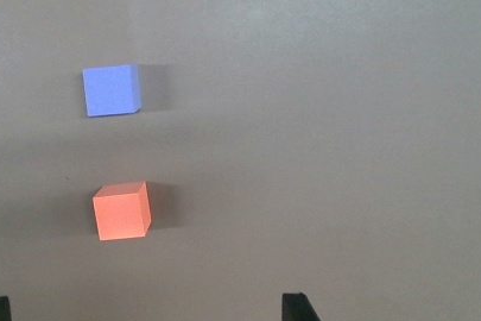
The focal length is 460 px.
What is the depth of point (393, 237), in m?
0.628
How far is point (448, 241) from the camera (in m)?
0.622
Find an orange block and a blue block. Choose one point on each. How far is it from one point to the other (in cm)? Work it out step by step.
Orange block: pixel (122, 209), depth ~ 59.8 cm
Blue block: pixel (112, 86), depth ~ 56.9 cm
Gap in the image plane ~ 15.8 cm
Depth gap = 59.8 - 56.9 = 2.9 cm
Straight-line distance = sqrt(gap in the image plane**2 + depth gap**2) = sqrt(15.8**2 + 2.9**2) = 16.1 cm
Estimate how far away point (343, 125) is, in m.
0.609
